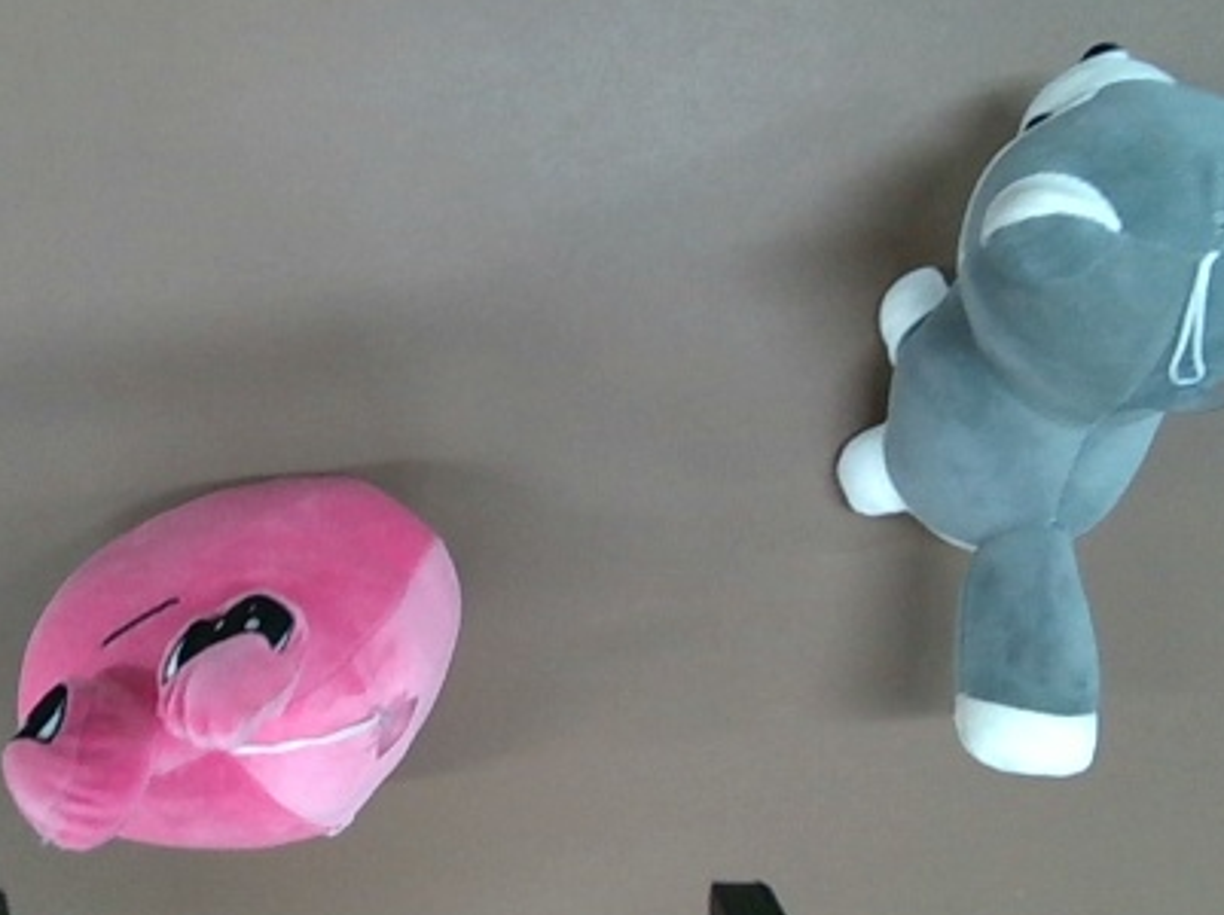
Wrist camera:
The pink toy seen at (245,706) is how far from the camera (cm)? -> 36.5 cm
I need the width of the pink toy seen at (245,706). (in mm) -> 160 mm
